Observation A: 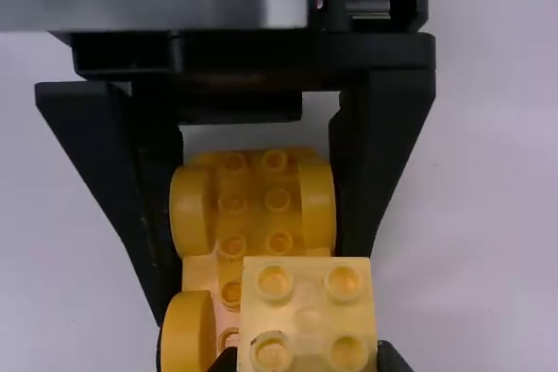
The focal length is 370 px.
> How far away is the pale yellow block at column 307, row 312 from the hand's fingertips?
1.6 centimeters.
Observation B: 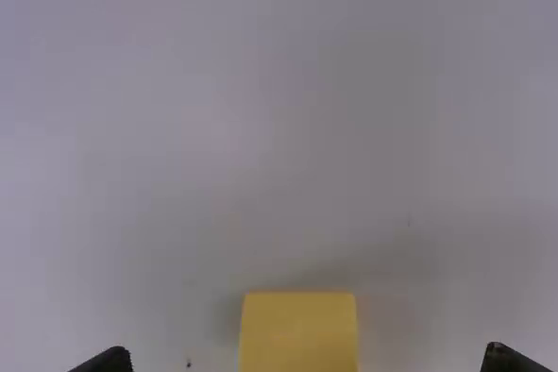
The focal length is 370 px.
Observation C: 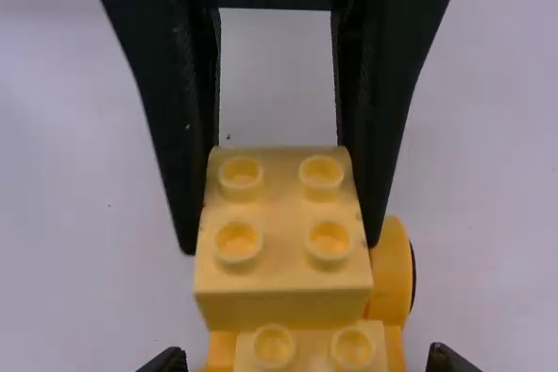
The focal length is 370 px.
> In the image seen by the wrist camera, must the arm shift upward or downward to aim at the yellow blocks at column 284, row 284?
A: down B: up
B
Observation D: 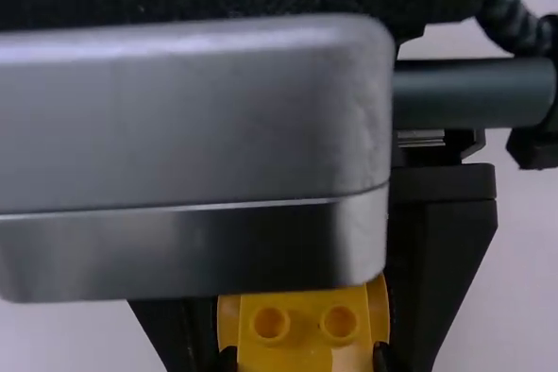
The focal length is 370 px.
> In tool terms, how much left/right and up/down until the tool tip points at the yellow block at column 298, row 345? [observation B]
Left 0.2 centimeters, then up 0.8 centimeters.
